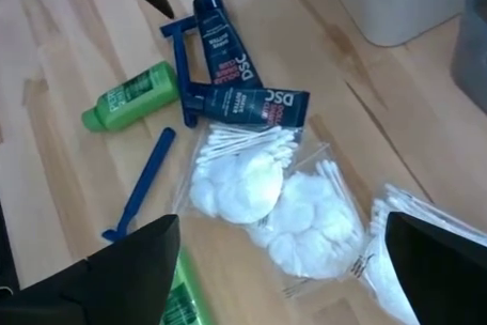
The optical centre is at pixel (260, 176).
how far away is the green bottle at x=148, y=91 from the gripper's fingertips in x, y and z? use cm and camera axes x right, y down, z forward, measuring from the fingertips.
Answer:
(-10.9, -9.4, 20.7)
